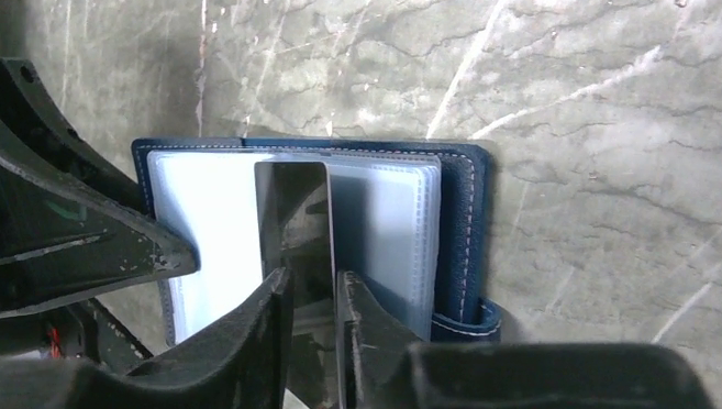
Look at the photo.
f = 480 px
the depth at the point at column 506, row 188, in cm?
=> Roughly 12.9 centimetres from the viewpoint.
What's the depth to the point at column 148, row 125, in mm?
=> Looks like 256 millimetres.
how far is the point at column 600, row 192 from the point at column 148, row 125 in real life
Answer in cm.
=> Looks like 22.7 centimetres.
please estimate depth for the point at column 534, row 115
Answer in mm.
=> 123 millimetres.
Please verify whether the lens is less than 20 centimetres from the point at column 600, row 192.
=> Yes.
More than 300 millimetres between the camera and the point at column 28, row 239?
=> No.
